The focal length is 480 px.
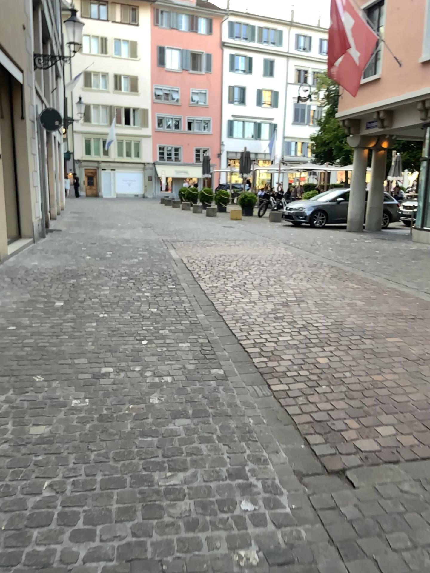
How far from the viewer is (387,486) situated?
2.13 m

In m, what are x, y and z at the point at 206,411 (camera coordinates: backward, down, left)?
(-2.81, 0.77, 0.05)

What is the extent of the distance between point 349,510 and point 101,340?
2.55 meters

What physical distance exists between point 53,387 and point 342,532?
77.4 inches

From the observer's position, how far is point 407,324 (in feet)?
15.0

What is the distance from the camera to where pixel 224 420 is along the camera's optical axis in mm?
2709

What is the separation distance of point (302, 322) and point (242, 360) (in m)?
1.17

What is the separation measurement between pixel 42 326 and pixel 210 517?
2845 mm

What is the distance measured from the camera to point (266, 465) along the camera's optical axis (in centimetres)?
228

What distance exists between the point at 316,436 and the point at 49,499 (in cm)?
136

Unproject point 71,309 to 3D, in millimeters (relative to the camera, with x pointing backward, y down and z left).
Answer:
(-4773, 286, 1421)

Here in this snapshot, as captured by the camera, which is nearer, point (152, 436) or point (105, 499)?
point (105, 499)

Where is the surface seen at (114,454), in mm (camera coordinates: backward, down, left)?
(-2307, 840, 482)

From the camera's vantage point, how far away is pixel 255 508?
1964 millimetres

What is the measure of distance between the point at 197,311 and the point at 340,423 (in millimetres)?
2489

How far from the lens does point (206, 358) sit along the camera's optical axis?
3.73m

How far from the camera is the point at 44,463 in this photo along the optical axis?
220 cm

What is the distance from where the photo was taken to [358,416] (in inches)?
109

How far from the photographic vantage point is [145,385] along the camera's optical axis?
3160mm
